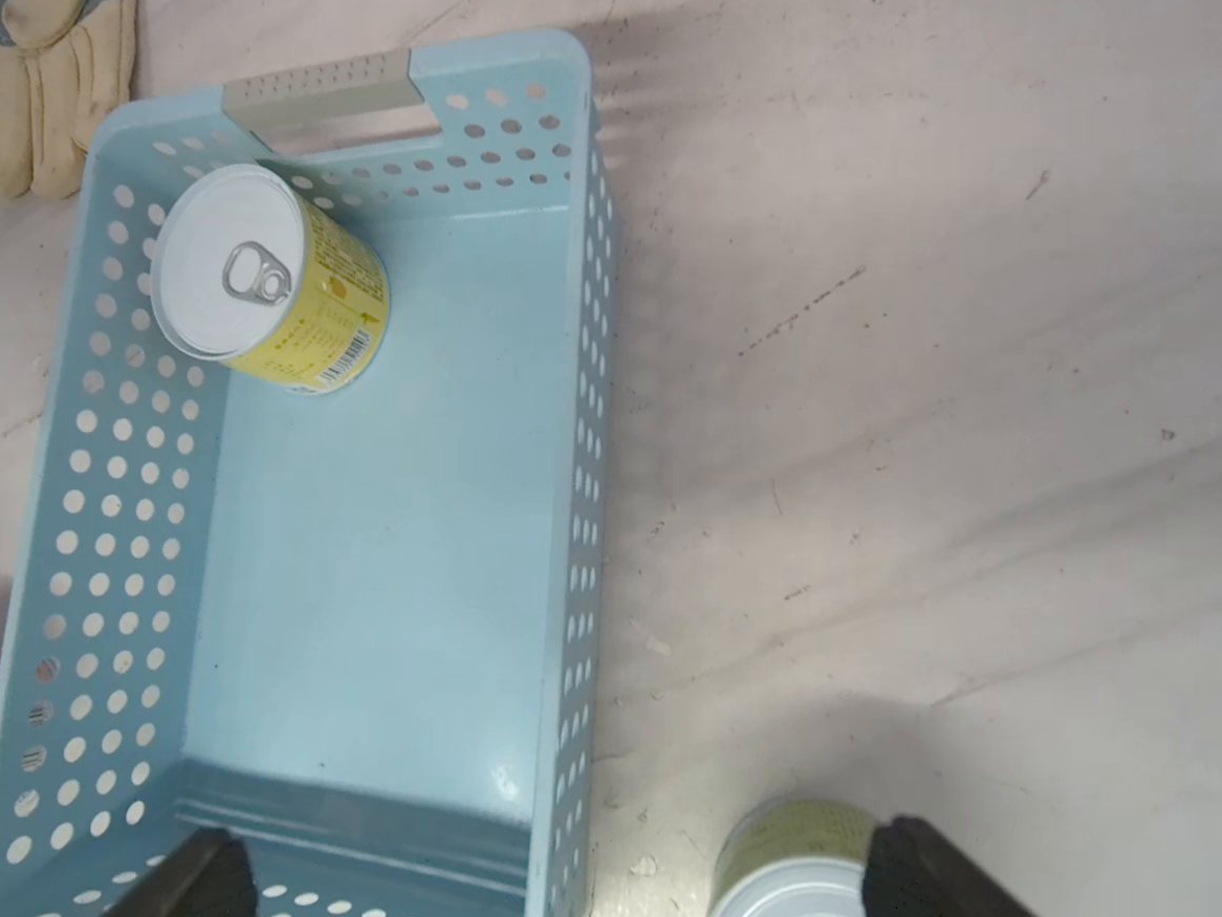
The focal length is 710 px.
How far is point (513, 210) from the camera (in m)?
0.309
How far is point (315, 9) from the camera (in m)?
0.370
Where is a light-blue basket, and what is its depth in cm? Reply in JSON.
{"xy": [301, 641], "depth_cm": 31.2}
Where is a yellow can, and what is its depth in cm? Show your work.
Position in the image: (265, 283)
Opposite edges: (242, 371), (302, 197)
Size in the image = √((302 - 242)² + (371 - 197)²) = 184 px
Real size ≈ 6.7 cm
Depth = focal length × real size / size in the image = 710 × 6.7 / 184 = 25.9 cm
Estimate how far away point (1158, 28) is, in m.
0.246
